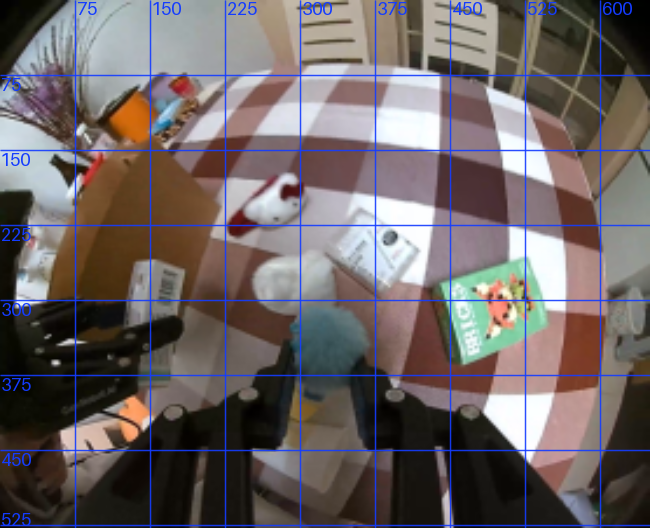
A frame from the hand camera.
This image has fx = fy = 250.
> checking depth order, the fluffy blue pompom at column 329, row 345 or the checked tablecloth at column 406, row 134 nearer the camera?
The fluffy blue pompom.
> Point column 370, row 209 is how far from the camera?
9.9 in.
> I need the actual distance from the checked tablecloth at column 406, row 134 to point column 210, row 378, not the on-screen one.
14.9 in.
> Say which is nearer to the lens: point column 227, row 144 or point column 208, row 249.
Point column 208, row 249.
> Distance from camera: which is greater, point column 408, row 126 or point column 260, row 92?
Point column 260, row 92.
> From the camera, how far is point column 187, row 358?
9.8 in.
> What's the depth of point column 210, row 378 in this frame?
9.3 in.
